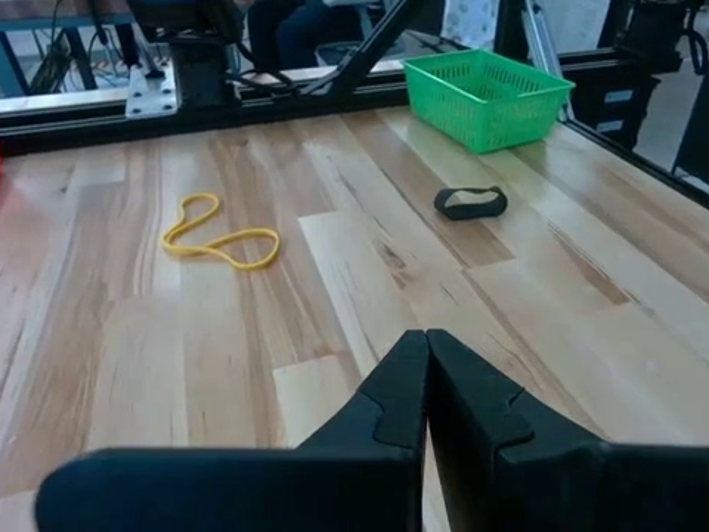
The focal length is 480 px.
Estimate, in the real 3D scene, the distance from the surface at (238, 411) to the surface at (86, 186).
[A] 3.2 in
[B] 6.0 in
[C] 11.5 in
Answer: C
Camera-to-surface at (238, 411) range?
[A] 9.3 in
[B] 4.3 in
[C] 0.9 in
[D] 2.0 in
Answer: A
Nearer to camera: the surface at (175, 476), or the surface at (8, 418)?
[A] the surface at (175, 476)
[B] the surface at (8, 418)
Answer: A
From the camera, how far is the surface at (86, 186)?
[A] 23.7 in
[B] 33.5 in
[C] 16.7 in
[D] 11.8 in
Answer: C
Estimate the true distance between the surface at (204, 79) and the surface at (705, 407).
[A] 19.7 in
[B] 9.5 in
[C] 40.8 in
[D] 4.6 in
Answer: A
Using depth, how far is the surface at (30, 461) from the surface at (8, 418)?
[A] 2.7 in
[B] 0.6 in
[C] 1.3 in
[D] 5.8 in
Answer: C
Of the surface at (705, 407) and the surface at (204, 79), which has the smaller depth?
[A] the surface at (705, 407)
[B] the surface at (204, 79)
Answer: A
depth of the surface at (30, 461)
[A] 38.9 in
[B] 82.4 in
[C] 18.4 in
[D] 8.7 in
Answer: D
